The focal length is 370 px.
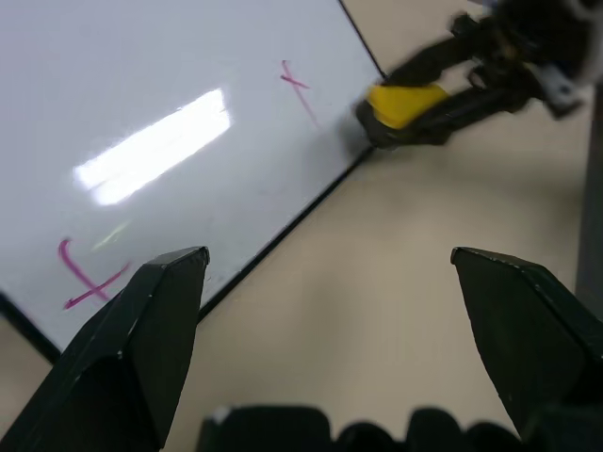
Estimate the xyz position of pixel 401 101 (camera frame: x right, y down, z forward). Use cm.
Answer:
(5.6, -7.1, 20.8)

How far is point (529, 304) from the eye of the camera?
0.233 ft

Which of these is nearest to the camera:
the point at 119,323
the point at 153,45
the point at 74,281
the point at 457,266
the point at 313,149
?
the point at 119,323

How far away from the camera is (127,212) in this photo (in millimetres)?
157

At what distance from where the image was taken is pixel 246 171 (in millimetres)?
198

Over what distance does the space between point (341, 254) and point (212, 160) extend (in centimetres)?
8.9

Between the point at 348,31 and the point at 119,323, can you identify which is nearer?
the point at 119,323

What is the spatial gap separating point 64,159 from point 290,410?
5.53 inches

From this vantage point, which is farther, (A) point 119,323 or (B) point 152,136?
(B) point 152,136

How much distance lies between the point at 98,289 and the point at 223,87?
4.71 inches

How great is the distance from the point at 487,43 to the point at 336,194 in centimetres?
11.8

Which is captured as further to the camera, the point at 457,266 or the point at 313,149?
the point at 313,149

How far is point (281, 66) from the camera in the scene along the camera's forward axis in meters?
0.228

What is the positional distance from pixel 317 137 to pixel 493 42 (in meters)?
0.108

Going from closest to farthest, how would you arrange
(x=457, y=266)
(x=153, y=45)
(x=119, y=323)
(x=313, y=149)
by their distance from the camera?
(x=119, y=323) → (x=457, y=266) → (x=153, y=45) → (x=313, y=149)

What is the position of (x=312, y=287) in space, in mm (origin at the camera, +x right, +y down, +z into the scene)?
(6, 32, 200)

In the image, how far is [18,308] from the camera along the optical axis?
0.129m

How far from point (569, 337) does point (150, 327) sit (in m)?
0.071

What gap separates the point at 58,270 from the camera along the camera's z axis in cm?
13.8

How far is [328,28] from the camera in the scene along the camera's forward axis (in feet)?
0.862

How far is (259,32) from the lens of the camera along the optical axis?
22.2 centimetres

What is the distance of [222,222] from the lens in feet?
0.602

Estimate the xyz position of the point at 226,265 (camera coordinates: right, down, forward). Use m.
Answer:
(-0.036, 0.018, 0.180)
